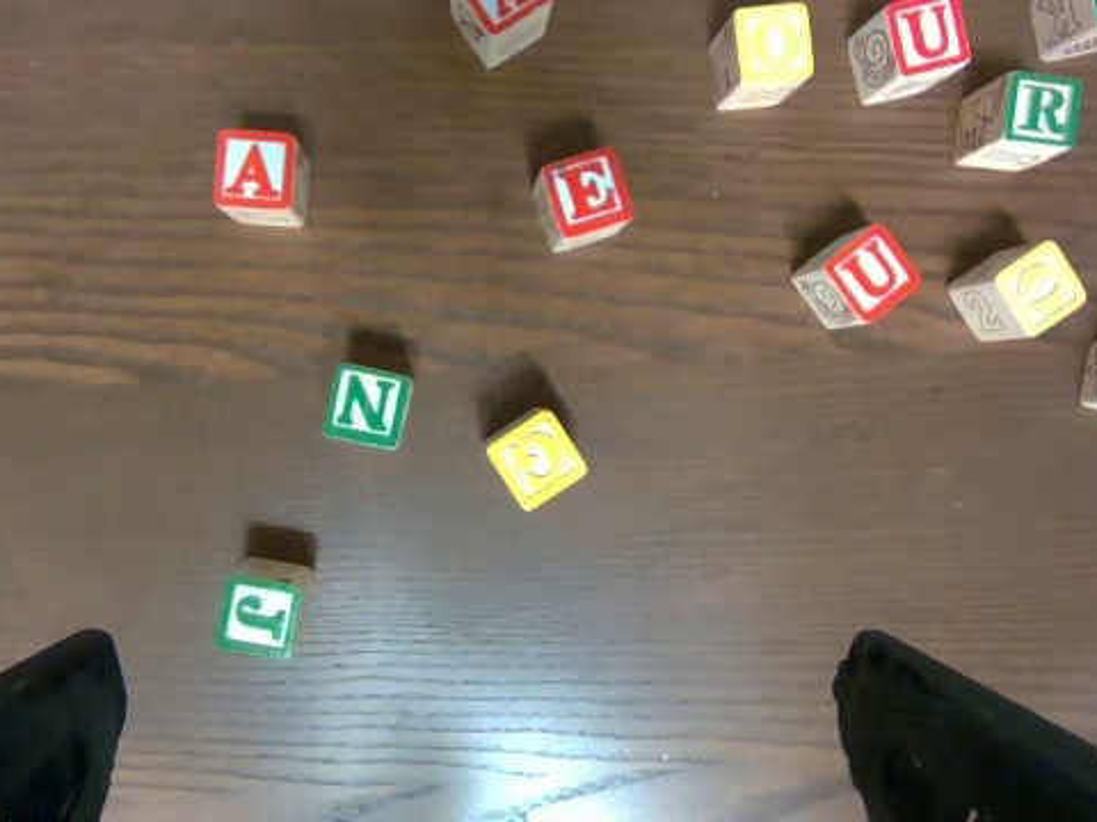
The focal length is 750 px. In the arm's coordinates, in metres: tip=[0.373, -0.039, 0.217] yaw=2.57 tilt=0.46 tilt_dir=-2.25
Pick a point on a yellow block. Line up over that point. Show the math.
Yellow block: at (538, 460)
Where the gripper would land: (441, 490)
Error right in the picture ≈ 0.037 m
Error up in the picture ≈ 0.015 m
Picture right, in the arm's axes = (cos(yaw), sin(yaw)) = (cos(2.57), sin(2.57)) = (-0.841, 0.541)
Picture up, in the arm's axes = (-sin(yaw), cos(yaw)) = (-0.541, -0.841)
Move = error right * picture right + error up * picture up = 0.037 * (-0.841, 0.541) + 0.015 * (-0.541, -0.841) = (-0.039, 0.007) m
Goal = tip + move = (0.373, -0.039) + (-0.039, 0.007) = (0.334, -0.032) m
Length of the move = sqrt((-0.039)^2 + 0.007^2) = 0.040 m
Lined up already (within 0.02 m)? 0.040 >= 0.02, so no
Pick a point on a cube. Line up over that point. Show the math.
Cube: at (908, 46)
Where the gripper would land: (441, 490)
Error right in the picture ≈ 0.181 m
Error up in the picture ≈ 0.182 m
Picture right, in the arm's axes = (cos(yaw), sin(yaw)) = (cos(2.57), sin(2.57)) = (-0.841, 0.541)
Picture up, in the arm's axes = (-sin(yaw), cos(yaw)) = (-0.541, -0.841)
Move = error right * picture right + error up * picture up = 0.181 * (-0.841, 0.541) + 0.182 * (-0.541, -0.841) = (-0.251, -0.055) m
Goal = tip + move = (0.373, -0.039) + (-0.251, -0.055) = (0.122, -0.094) m
Length of the move = sqrt((-0.251)^2 + (-0.055)^2) = 0.257 m
Lined up already (within 0.02 m)? 0.257 >= 0.02, so no
